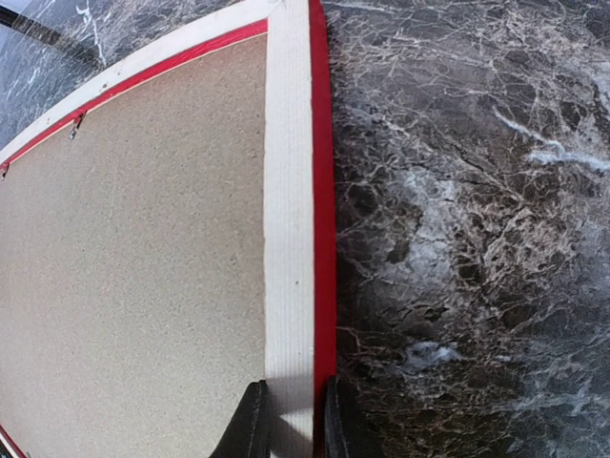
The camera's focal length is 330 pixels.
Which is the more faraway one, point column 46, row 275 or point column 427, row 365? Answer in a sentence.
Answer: The farther one is point column 46, row 275.
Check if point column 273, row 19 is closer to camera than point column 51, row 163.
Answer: yep
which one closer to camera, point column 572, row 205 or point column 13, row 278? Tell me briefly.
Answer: point column 572, row 205
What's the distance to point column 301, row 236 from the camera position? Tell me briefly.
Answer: Maybe 9.0 centimetres.
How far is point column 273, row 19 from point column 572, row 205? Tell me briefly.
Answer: About 12.0 centimetres.
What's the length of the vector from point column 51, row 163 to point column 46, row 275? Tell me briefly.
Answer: Best guess: 7.8 centimetres.
